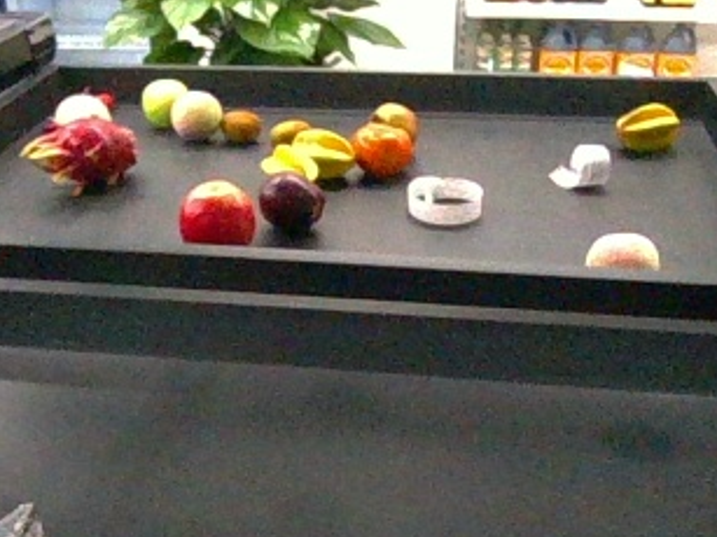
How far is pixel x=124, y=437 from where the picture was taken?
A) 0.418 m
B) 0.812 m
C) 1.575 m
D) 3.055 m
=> B) 0.812 m
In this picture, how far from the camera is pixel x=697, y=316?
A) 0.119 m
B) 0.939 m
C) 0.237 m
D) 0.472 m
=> B) 0.939 m
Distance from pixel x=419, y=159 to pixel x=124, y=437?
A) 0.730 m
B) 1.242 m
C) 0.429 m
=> A) 0.730 m
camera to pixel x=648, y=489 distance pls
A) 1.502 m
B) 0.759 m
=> B) 0.759 m
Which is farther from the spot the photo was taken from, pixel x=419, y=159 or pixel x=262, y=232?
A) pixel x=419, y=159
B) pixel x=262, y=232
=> A) pixel x=419, y=159
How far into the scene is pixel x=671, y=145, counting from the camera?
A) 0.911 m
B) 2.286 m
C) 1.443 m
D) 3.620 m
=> C) 1.443 m
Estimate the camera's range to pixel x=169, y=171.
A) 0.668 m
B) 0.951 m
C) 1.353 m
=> C) 1.353 m
